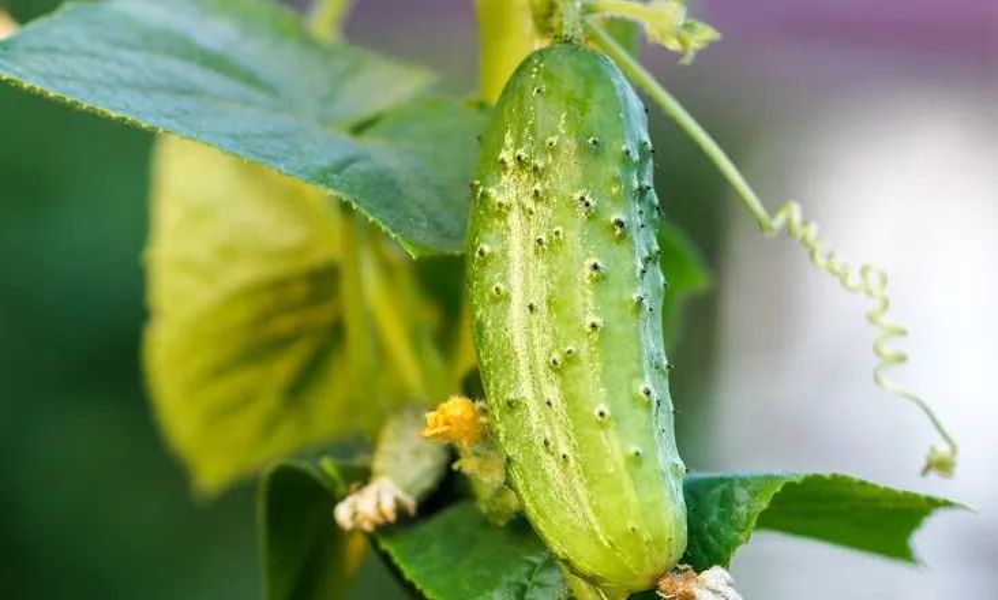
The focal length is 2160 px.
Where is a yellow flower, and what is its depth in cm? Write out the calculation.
Pixel: (454, 422)
Edges: (427, 424), (481, 420)
Span in pixels = √((481 − 427)² + (424 − 420)²) = 54 px
True span ≈ 1.0 cm
Depth = focal length × true span ÷ span in pixels = 2160 × 1.0 ÷ 54 = 40.0 cm
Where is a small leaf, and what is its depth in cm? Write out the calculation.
Pixel: (800, 513)
Edges: (689, 513), (959, 505)
Span in pixels = √((959 − 689)² + (513 − 505)²) = 270 px
True span ≈ 5.4 cm
Depth = focal length × true span ÷ span in pixels = 2160 × 5.4 ÷ 270 = 43.2 cm
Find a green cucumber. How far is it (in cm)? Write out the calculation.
Pixel: (578, 318)
Edges: (546, 48), (607, 588)
Span in pixels = √((607 − 546)² + (588 − 48)²) = 543 px
True span ≈ 9.7 cm
Depth = focal length × true span ÷ span in pixels = 2160 × 9.7 ÷ 543 = 38.6 cm
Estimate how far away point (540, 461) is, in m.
0.377
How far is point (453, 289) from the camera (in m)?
0.574
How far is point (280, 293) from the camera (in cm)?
63.4
